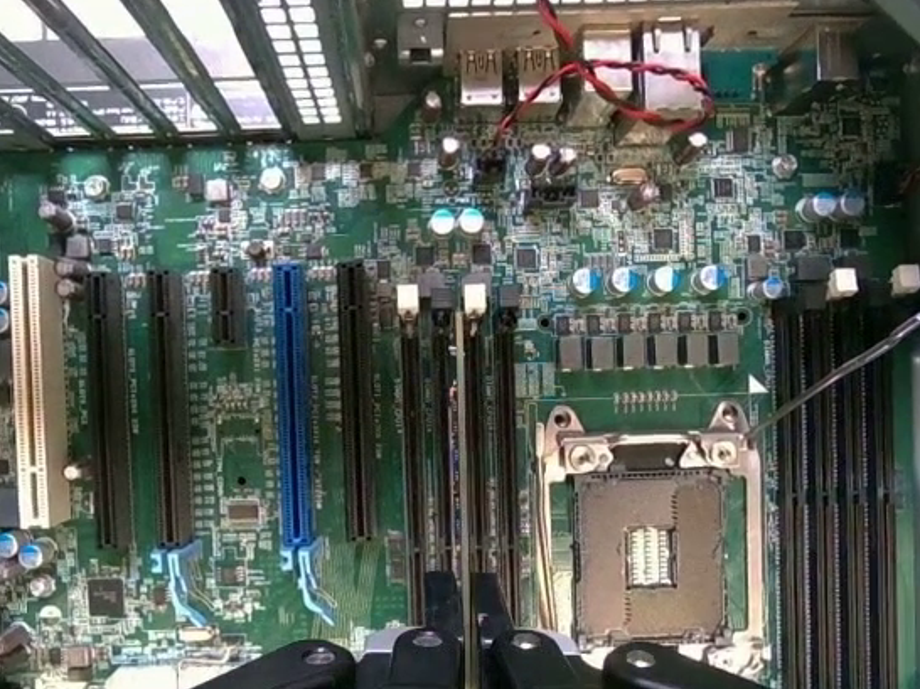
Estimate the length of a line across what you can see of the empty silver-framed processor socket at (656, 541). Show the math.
Actual span ≈ 6.4 cm
Edge pixels: (577, 543), (766, 539)
Span in the image = √((766 - 577)² + (543 - 539)²) = 189 px
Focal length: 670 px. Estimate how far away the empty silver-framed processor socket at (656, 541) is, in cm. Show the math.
Distance = focal length · actual span / span in the image = 670 · 6.4 / 189 = 22.7 cm
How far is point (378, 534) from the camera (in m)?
0.22
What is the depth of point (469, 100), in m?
0.20
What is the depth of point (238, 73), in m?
0.18
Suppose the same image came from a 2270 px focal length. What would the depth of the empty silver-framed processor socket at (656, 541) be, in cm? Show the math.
Distance = focal length · actual span / span in the image = 2270 · 6.4 / 189 = 76.9 cm
